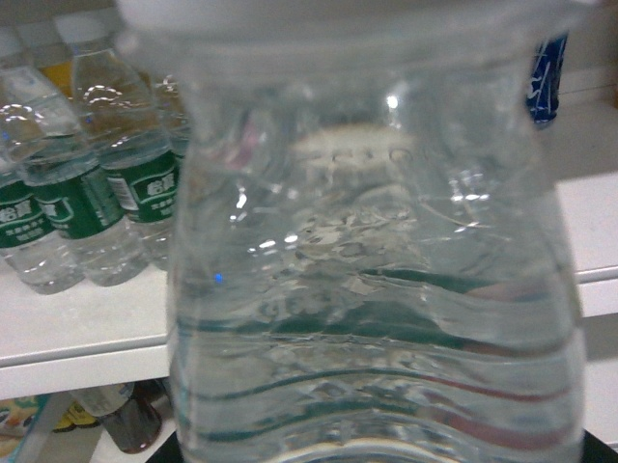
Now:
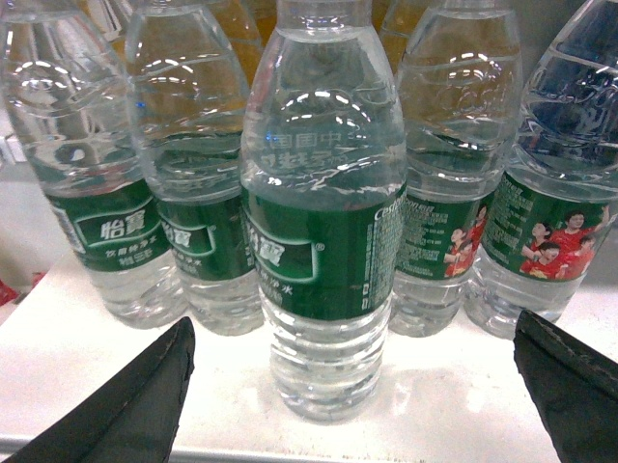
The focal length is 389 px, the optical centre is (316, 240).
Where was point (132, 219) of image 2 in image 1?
[20, 206]
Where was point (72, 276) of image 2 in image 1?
[6, 274]
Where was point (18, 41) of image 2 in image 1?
out of view
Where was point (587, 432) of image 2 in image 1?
on the gripper
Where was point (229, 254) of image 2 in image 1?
[84, 217]
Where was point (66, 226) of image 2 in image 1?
out of view
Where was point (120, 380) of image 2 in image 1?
on the gripper
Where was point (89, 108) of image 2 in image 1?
out of view
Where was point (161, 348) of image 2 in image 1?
on the gripper
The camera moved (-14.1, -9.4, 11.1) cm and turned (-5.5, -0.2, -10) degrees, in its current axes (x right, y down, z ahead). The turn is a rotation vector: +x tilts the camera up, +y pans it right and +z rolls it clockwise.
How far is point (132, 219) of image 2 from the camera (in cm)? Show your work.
In image 1: (20, 206)
Lens distortion: small
With the camera's turn undone = (20, 206) rotated by (5.5, 0.2, 10) degrees = (30, 116)
Shift in y = 116 − 219 = -103 px
Pixels from centre = 116 − 240 = -124 px
Depth = (focal length × move down − pixels from centre × move ahead) ÷ shift = (389 × (-9.4) − (-124) × 11.1) ÷ (-103) = (-3656.6 − (-1376.4)) ÷ (-103) = -2280.2 ÷ (-103) = 22.1 cm
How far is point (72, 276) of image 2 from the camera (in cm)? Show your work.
In image 1: (6, 274)
Lens distortion: small
With the camera's turn undone = (6, 274) rotated by (5.5, 0.2, 10) degrees = (9, 183)
Shift in y = 183 − 276 = -93 px
Pixels from centre = 183 − 240 = -57 px
Depth = (focal length × move down − pixels from centre × move ahead) ÷ shift = (389 × (-9.4) − (-57) × 11.1) ÷ (-93) = (-3656.6 − (-632.7)) ÷ (-93) = -3023.9 ÷ (-93) = 32.5 cm
